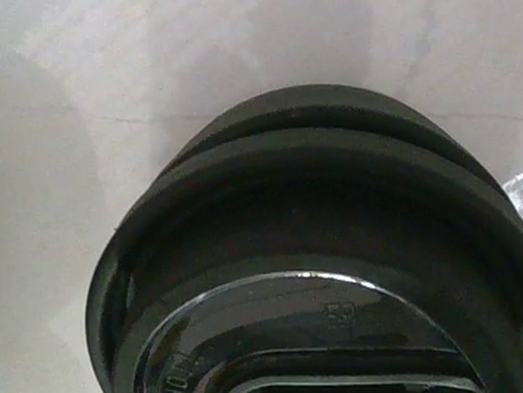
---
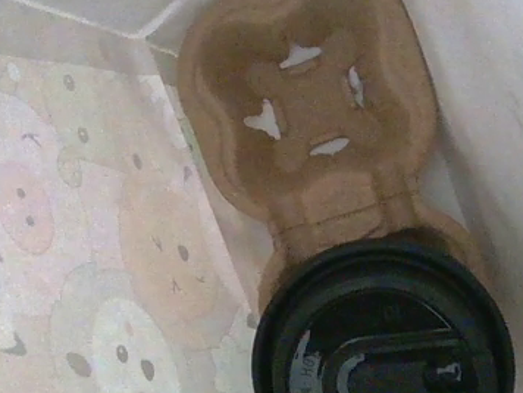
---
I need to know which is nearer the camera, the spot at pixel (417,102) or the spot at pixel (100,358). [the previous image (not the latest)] Going with the spot at pixel (100,358).
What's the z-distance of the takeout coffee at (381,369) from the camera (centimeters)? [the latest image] 18.1 centimeters or so.
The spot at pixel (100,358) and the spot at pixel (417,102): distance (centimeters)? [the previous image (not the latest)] Roughly 9.1 centimeters in a straight line.
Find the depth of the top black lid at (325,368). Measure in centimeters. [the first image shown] Roughly 8.9 centimeters.
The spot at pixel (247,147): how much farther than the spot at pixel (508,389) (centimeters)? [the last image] About 9.5 centimeters.
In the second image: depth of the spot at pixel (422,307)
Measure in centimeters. The spot at pixel (422,307) sits about 17.8 centimeters away.
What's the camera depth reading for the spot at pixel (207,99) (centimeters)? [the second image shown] 26.0 centimeters from the camera.
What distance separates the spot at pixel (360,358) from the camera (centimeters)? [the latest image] Depth: 18.2 centimeters.
